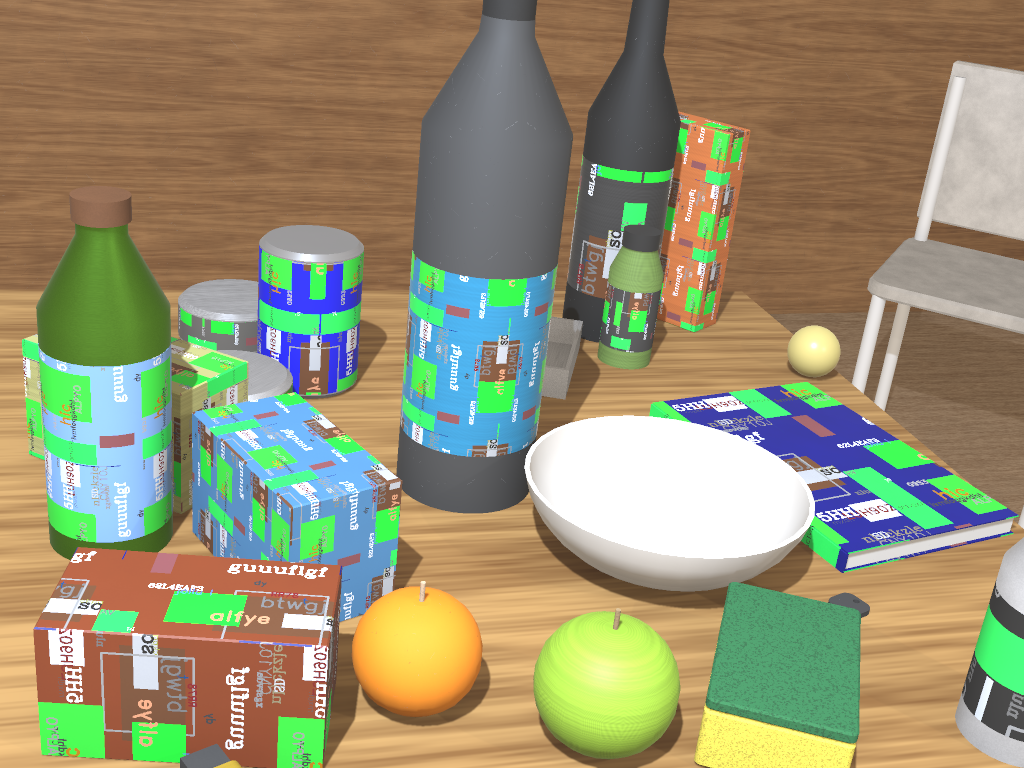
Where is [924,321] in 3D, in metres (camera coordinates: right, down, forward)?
(1.216, -0.184, 3.685)

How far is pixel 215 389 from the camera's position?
0.74m

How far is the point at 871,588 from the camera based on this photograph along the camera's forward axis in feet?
2.45

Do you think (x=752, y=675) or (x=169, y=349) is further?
(x=169, y=349)

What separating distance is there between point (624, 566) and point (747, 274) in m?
2.94

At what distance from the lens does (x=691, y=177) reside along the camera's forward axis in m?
1.07

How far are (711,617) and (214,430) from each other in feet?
0.96

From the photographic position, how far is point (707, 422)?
0.90 metres

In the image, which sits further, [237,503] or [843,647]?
[237,503]

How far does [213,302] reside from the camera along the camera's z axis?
0.96 metres

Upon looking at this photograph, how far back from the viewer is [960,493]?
841 millimetres

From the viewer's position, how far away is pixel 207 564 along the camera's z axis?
577 mm

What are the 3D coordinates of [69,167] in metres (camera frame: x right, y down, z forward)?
(-1.015, -0.496, 2.866)

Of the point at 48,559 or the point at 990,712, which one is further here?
the point at 48,559

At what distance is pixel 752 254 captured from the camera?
137.97 inches

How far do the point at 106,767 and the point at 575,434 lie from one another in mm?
358

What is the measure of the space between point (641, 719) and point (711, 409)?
1.319ft
